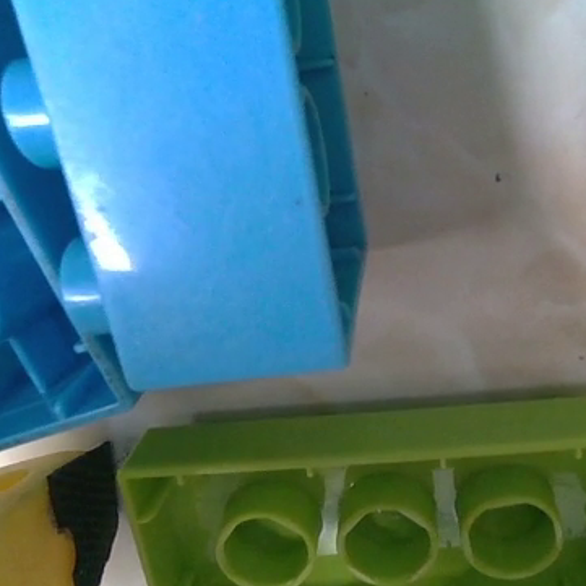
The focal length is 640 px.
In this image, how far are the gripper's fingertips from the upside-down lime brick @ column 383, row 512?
0.6 cm
